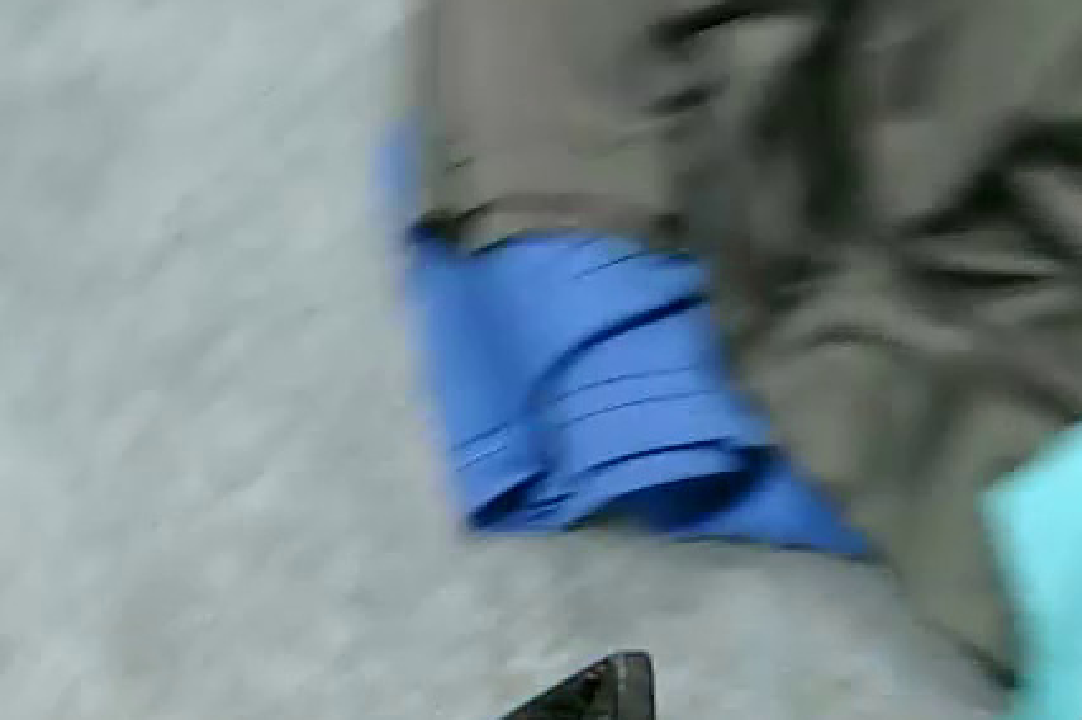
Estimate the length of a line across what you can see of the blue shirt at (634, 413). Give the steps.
Actual size ≈ 6.5 cm
Edge pixels: (626, 518), (647, 250)
Size in the image = √((647 − 626)² + (518 − 250)²) = 269 px
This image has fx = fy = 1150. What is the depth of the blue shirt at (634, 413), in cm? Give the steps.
Distance from the camera = focal length × actual size ÷ size in the image = 1150 × 6.5 ÷ 269 = 27.8 cm
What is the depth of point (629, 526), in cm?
28.2
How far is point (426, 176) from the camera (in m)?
0.284
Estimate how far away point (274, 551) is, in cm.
27.3
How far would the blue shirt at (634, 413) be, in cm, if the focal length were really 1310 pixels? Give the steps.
Distance from the camera = focal length × actual size ÷ size in the image = 1310 × 6.5 ÷ 269 = 31.7 cm
